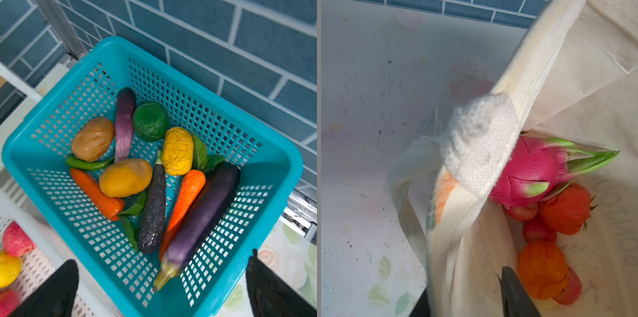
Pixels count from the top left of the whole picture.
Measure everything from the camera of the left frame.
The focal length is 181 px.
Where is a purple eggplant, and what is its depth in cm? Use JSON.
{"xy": [200, 216], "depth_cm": 26.6}
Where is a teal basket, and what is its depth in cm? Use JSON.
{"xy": [266, 151], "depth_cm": 24.0}
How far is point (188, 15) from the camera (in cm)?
19.8
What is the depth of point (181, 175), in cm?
32.9
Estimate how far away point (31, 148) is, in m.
0.302
